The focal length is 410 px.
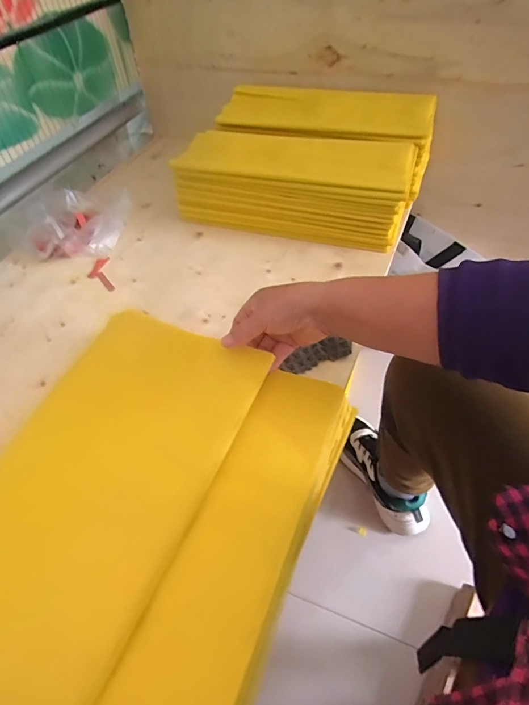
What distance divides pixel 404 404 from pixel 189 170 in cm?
50.6

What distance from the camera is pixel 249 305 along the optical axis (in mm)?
453

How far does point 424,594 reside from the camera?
0.726 meters

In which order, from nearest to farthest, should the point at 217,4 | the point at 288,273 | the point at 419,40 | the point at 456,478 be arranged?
the point at 456,478 → the point at 288,273 → the point at 419,40 → the point at 217,4

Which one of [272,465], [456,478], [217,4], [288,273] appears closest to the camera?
[272,465]

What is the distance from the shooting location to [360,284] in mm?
380

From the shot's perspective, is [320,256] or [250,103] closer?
[320,256]

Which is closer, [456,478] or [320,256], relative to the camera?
[456,478]

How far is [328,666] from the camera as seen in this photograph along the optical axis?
2.183 feet

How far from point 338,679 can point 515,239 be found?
2.881 ft

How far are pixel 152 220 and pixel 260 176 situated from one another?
24.7 cm

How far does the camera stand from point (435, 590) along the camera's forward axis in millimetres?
727

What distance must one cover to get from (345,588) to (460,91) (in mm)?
917

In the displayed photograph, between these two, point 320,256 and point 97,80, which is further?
point 97,80

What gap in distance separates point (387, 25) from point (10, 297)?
2.587ft

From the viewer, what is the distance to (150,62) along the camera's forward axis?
0.915 m

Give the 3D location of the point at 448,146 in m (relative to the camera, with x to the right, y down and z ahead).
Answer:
(0.355, -0.399, 0.797)

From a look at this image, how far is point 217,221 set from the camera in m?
0.730

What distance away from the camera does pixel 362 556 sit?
770mm

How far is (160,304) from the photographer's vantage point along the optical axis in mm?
630

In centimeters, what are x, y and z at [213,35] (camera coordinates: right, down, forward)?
(-10.4, -64.2, 83.6)

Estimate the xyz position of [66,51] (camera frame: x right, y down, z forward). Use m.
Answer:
(-0.367, -0.557, 0.762)

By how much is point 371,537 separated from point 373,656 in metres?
0.184
